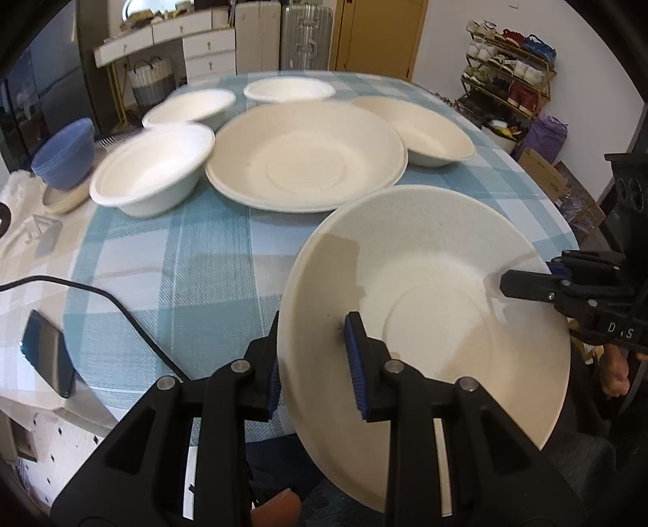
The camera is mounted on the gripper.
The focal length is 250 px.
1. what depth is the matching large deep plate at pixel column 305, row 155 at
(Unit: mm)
approx. 306 mm
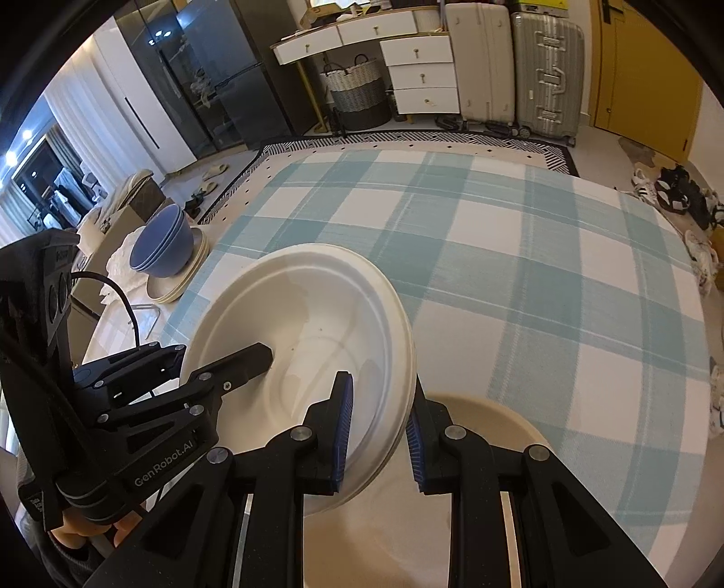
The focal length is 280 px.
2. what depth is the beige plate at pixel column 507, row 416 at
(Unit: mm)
approx. 162 mm
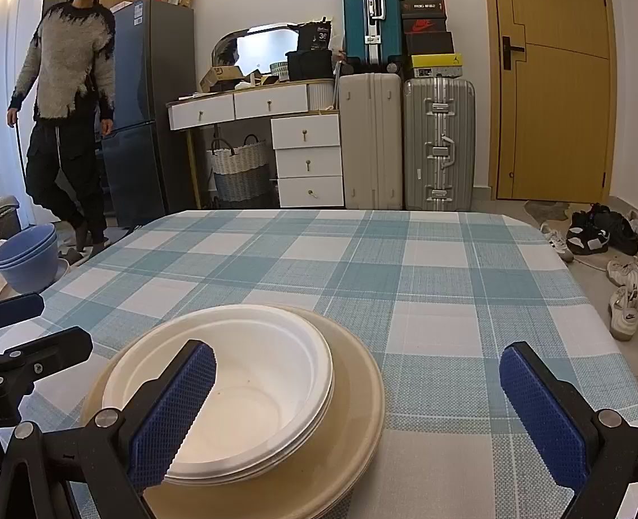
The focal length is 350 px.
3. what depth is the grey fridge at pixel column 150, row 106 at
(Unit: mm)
approx. 1859 mm
